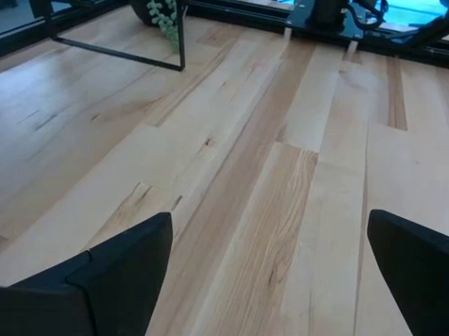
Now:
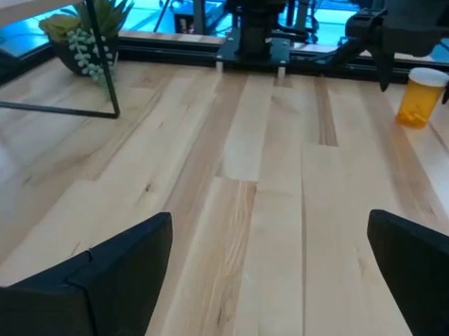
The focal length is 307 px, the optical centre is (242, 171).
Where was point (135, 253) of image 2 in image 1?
on the gripper
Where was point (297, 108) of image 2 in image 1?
[366, 85]
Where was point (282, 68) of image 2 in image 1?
[354, 42]
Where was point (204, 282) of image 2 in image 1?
[258, 241]
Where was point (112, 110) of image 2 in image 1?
[177, 63]
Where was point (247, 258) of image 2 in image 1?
[302, 225]
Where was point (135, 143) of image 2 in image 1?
[198, 97]
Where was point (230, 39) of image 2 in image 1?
[301, 6]
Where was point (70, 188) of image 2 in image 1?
[134, 130]
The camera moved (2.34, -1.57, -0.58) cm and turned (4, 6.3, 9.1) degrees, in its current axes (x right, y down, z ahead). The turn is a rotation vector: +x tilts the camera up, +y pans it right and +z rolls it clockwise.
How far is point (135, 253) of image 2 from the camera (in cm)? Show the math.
Match in image 1: it moves with the camera, so can't triangulate
Estimated depth: about 7.8 cm
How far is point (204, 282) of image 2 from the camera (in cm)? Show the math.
Match in image 1: (258, 241)
Lens distortion: small
Without the rotation = (258, 241) rotated by (-4, -6.3, -9.1) degrees = (237, 263)
Parallax in x = 237 - 204 = 33 px
Pixels from centre = 237 - 242 = -5 px
Depth = (focal length * move right - pixels from centre * move ahead) / parallax = (307 * 2.34 - (-5) * (-0.58)) / 33 = (718.38 - 2.9) / 33 = 715.48 / 33 = 21.7 cm
